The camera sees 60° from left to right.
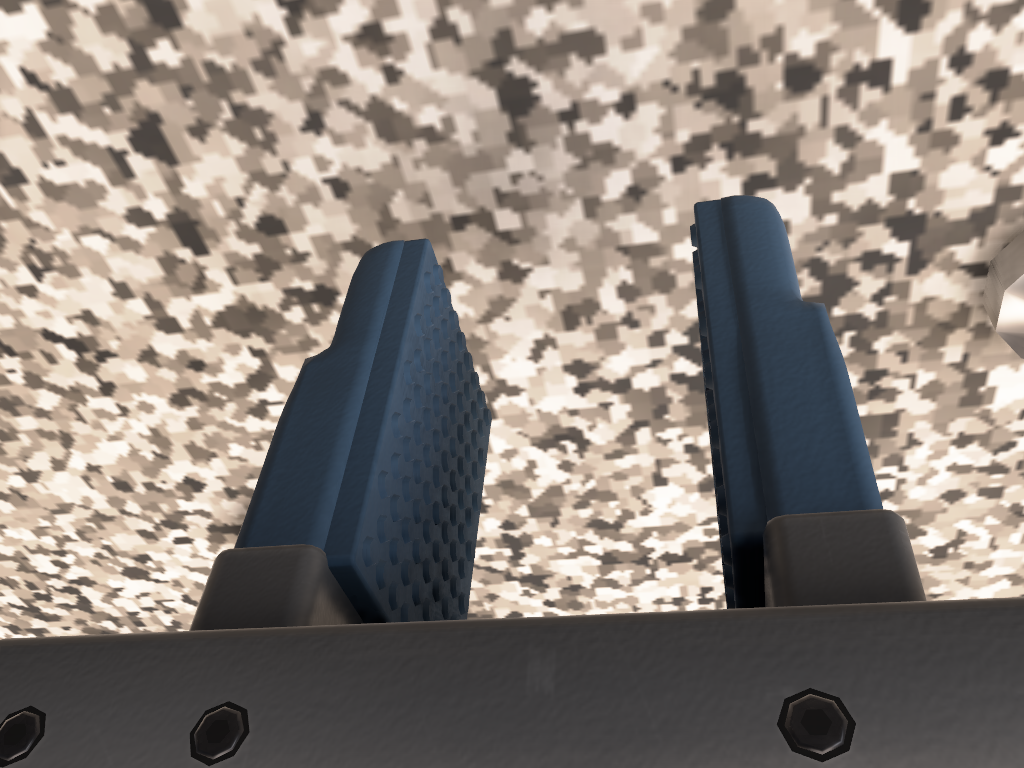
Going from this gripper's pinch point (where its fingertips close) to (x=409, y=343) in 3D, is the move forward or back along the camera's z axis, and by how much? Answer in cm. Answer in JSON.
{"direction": "back", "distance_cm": 2.2}

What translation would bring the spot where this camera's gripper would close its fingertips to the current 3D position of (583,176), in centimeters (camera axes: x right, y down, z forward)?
(0.2, -2.6, 1.8)

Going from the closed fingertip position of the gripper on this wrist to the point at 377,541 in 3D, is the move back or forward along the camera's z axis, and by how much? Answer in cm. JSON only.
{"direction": "back", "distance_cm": 3.9}

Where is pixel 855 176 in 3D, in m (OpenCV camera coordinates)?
(0.056, -0.034, 0.146)

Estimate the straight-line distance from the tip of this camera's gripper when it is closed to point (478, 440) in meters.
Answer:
0.023

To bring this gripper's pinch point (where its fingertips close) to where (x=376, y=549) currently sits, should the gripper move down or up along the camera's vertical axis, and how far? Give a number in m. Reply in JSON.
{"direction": "down", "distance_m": 0.025}

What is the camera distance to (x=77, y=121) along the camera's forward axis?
0.487 ft

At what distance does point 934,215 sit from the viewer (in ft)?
0.491

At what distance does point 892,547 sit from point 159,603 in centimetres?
24.0

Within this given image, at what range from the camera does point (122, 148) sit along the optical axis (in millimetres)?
152

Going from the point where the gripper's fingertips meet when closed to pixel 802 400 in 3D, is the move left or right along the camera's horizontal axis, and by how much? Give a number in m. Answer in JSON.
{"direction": "right", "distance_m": 0.018}

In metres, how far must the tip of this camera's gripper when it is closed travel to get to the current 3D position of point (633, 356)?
0.050

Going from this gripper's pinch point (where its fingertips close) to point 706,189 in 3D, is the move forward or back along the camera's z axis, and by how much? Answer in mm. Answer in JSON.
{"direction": "forward", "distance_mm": 19}

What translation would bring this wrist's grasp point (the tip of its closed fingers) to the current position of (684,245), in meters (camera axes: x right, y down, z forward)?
(0.021, -0.016, 0.027)

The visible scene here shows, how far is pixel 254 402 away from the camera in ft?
0.643

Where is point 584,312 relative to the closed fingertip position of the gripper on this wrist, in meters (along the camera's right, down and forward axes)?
(0.004, -0.005, 0.040)

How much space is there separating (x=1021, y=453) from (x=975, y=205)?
6.9cm

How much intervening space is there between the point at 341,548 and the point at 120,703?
0.023 metres

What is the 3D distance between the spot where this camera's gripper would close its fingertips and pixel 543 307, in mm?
40

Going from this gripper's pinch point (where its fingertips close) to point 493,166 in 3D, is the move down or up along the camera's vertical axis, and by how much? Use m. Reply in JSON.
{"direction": "up", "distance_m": 0.027}
